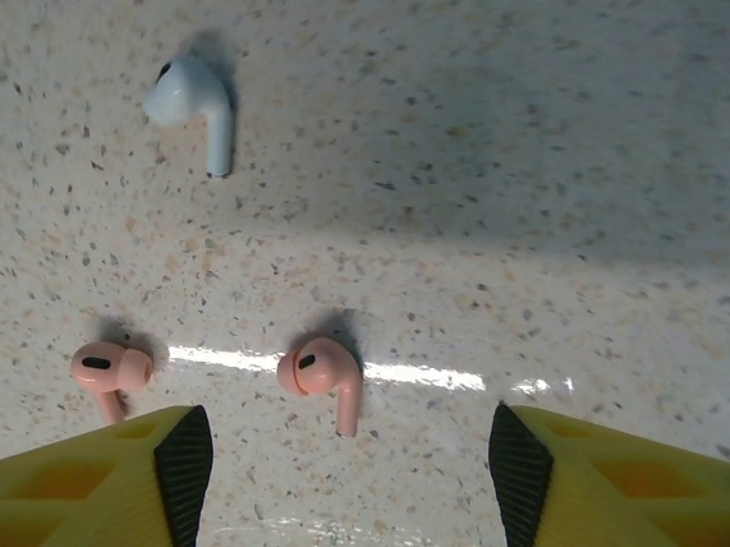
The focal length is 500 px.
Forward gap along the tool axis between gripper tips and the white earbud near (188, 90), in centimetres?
Approximately 5.9 cm

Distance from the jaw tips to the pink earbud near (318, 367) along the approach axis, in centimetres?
Approximately 3.8 cm

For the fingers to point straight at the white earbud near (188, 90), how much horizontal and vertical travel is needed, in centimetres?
3.9 cm to the left / 5.2 cm up

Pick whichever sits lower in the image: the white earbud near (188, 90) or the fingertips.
The fingertips

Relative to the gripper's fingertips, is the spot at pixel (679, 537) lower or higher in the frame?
Lower

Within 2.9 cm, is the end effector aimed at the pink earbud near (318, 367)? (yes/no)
Yes

